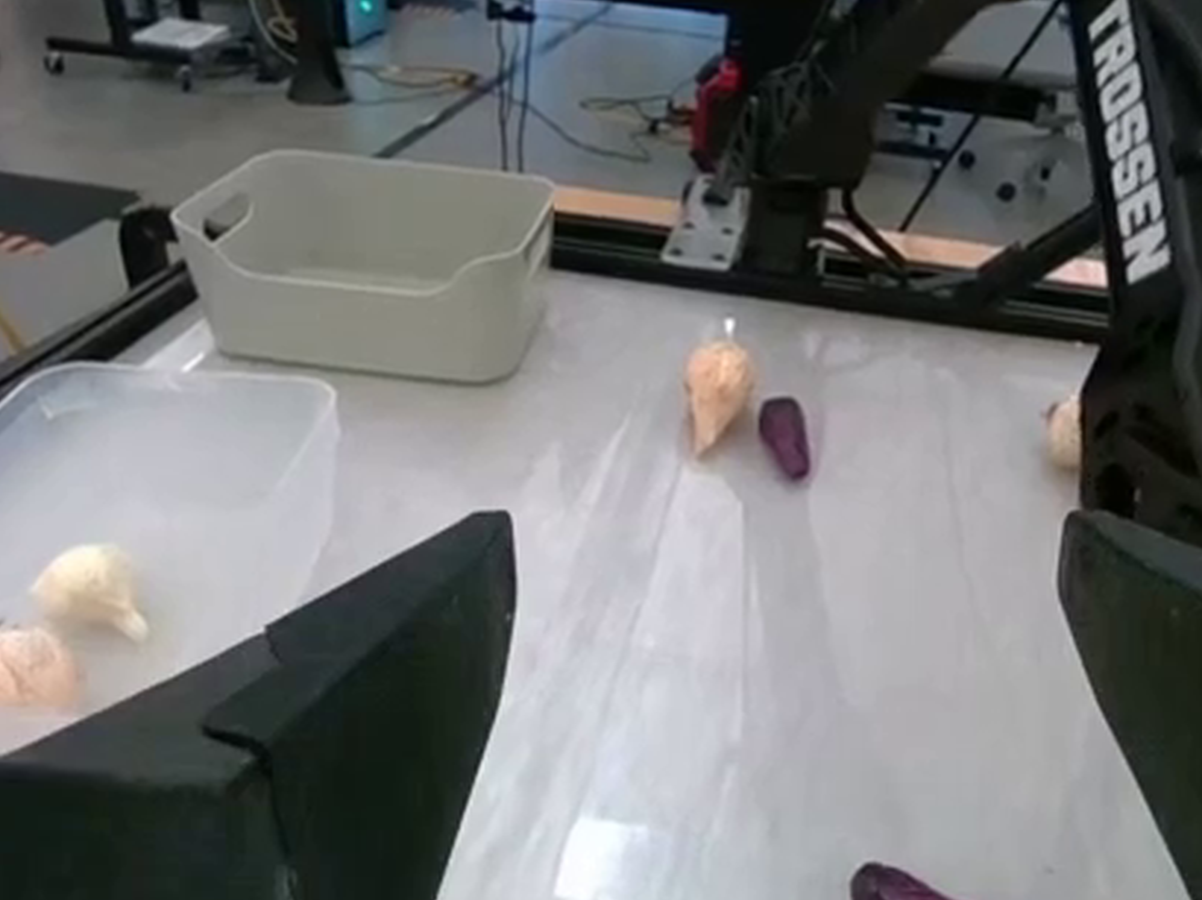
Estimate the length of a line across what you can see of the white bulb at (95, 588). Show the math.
Physical span ≈ 2.8 cm
Opposite edges: (86, 621), (107, 547)
Span in pixels = √((107 - 86)² + (621 - 547)²) = 77 px
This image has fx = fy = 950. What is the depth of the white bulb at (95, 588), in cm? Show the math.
Depth = focal length · physical span / span in pixels = 950 · 2.8 / 77 = 34.5 cm
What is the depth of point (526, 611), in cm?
39.7
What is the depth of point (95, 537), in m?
0.407
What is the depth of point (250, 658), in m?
0.071
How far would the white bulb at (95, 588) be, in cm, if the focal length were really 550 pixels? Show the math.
Depth = focal length · physical span / span in pixels = 550 · 2.8 / 77 = 20.0 cm
